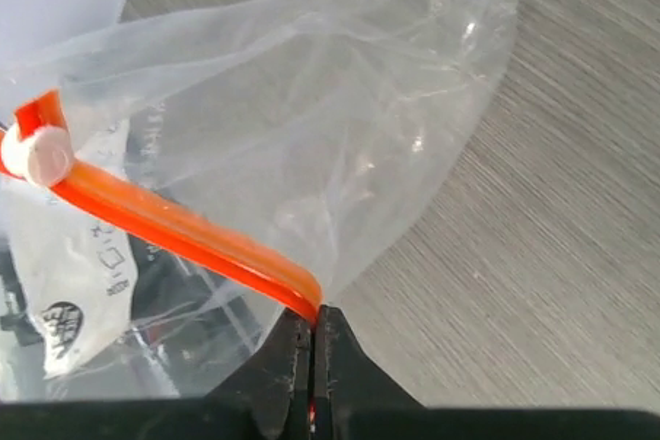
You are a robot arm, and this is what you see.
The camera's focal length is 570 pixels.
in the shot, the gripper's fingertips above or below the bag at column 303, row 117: below
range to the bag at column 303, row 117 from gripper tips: 297 millimetres
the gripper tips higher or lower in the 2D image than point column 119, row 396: higher
